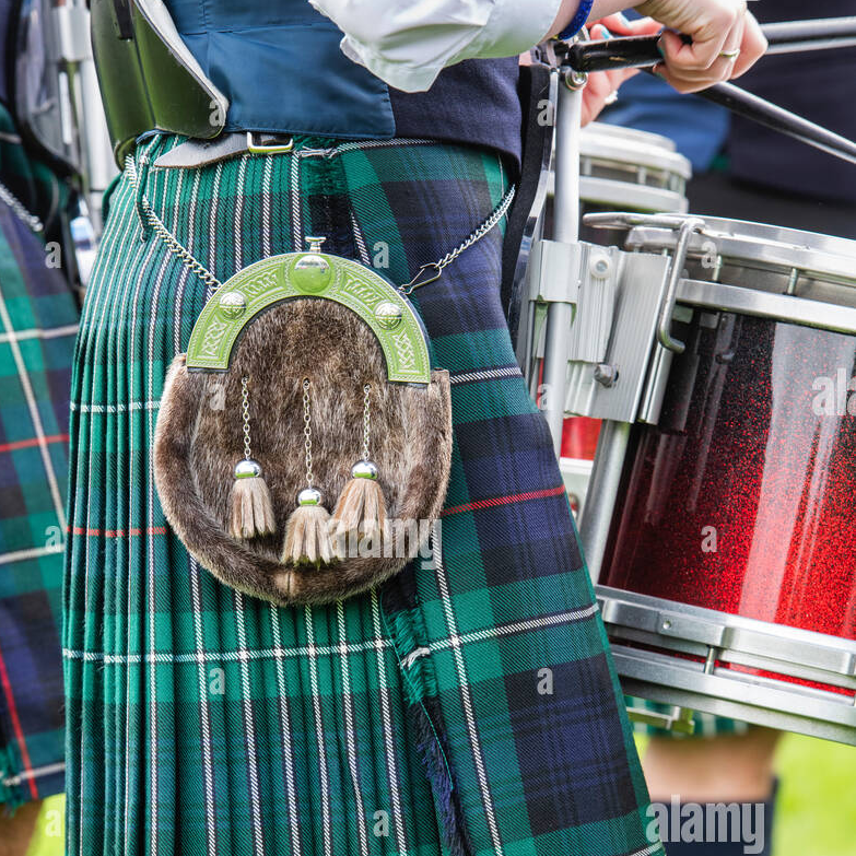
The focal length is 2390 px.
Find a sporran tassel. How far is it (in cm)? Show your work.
Position in the image: (307, 514)
Opposite edges: (307, 380), (307, 564)
Span in pixels = 564 - 380 = 184 px
Physical span ~ 11.1 cm
Depth = focal length * physical span / span in pixels = 2390 * 11.1 / 184 = 144.2 cm
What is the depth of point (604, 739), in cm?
150.3
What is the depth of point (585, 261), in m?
1.590
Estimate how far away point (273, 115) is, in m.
1.478
